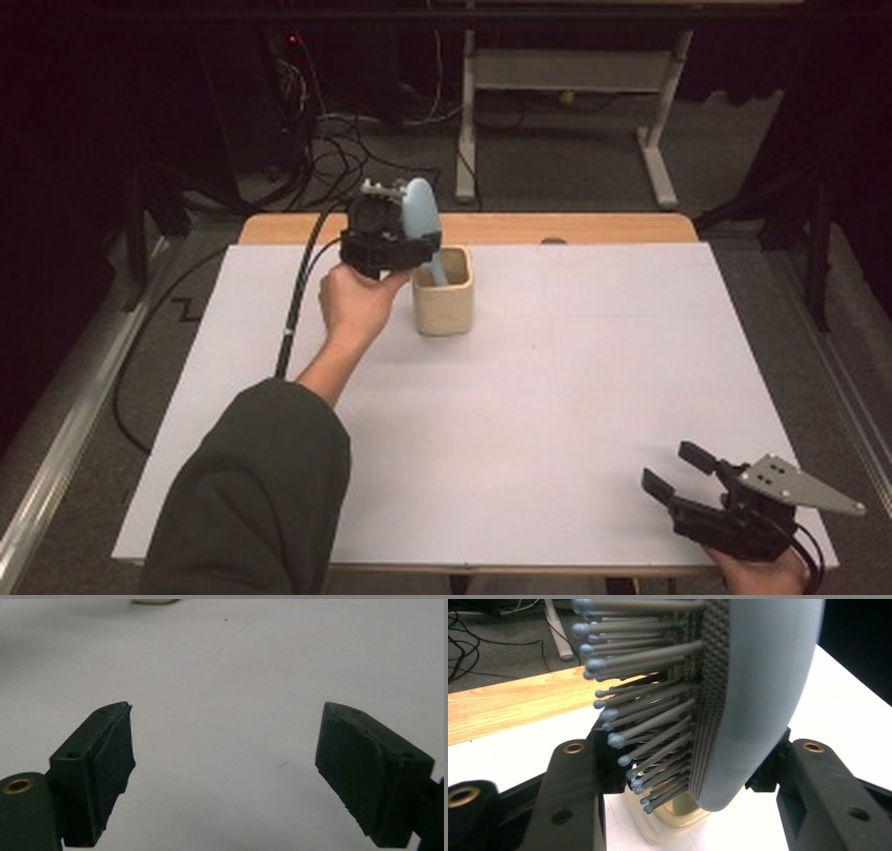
closest between pixel (16, 742) and pixel (274, 822):
Pixel (274, 822).
pixel (133, 605) depth value:
15.1 inches.
extra camera distance pixel (35, 752) compared to pixel (253, 822):
2.1 inches.
nearest pick (pixel (77, 655), pixel (426, 643)):
Pixel (426, 643).
